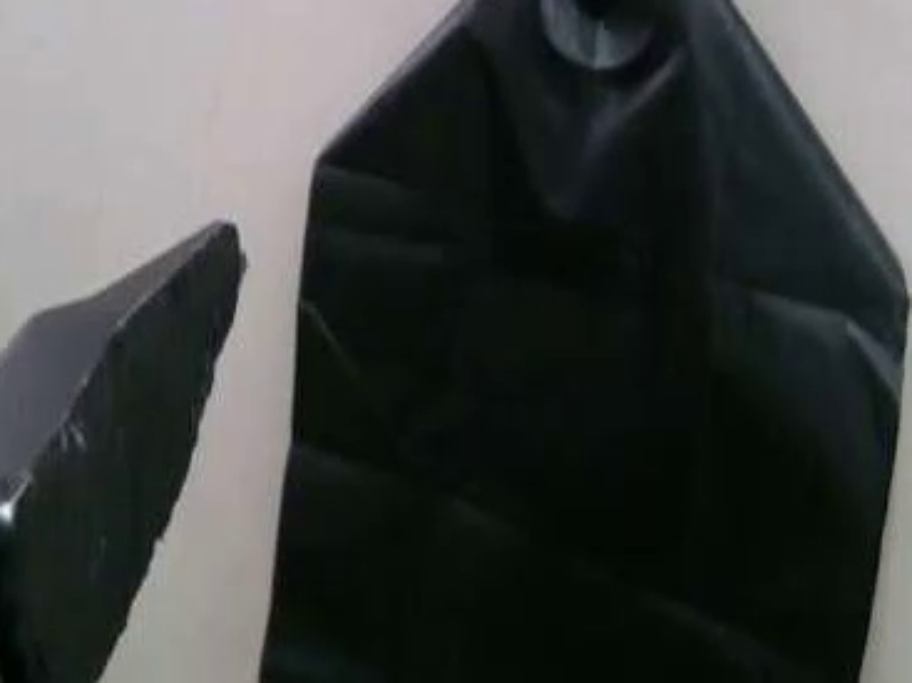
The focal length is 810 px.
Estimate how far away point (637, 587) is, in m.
0.386
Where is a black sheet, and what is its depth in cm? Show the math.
Pixel: (592, 428)
Opposite edges: (309, 226), (902, 287)
Apparent span = √((902 - 309)² + (287 - 226)²) = 596 px
Real span ≈ 30.0 cm
Depth = focal length · real span / apparent span = 810 · 30.0 / 596 = 40.8 cm
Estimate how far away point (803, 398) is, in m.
0.352
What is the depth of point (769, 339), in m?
0.358
